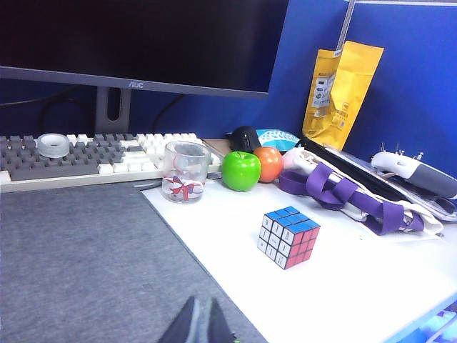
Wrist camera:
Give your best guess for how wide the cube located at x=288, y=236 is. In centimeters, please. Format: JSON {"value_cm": 8.2}
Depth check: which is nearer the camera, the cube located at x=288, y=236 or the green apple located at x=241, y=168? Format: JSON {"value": "cube"}
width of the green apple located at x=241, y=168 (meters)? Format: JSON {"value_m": 0.075}
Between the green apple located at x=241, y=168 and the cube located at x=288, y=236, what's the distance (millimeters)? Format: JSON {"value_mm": 223}
